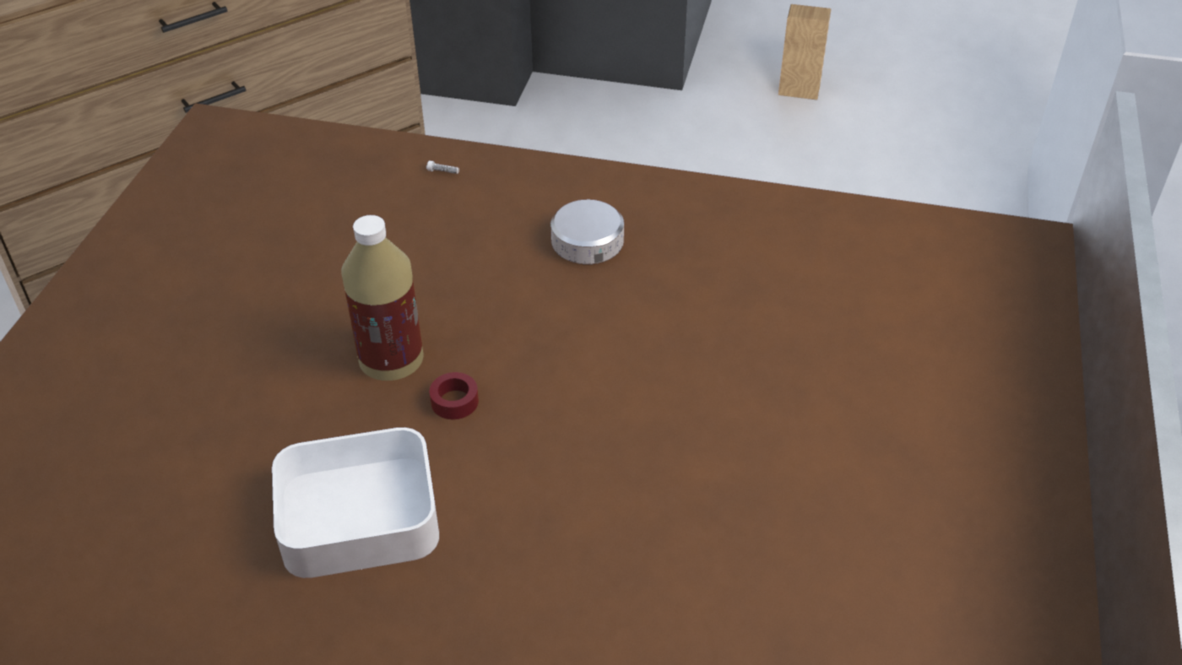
Q1. What's the distance to the can at (587, 232) from the camera position, in metres? Number only.
A1. 1.43

Q2. What's the distance to the bottle at (382, 304) from the camera position, in metres? Number only.
A2. 1.23

Q3. What's the distance to point (329, 512) from the camera position, in metres? Number only.
A3. 1.18

Q4. What's the distance to the tray at (354, 502) from the camera position, in metres? Number only.
A4. 1.19

Q5. What's the distance to point (411, 559) from the camera position, in metres? Number only.
A5. 1.15

Q6. What's the distance to point (1171, 319) from the camera position, in metres? Number only.
A6. 2.69

Q7. Straight-line distance, the can at (587, 232) to point (387, 360), in metres? Number only.
A7. 0.29

Q8. Determine whether point (573, 153) is positioned farther from the camera than point (935, 483).
A8. yep

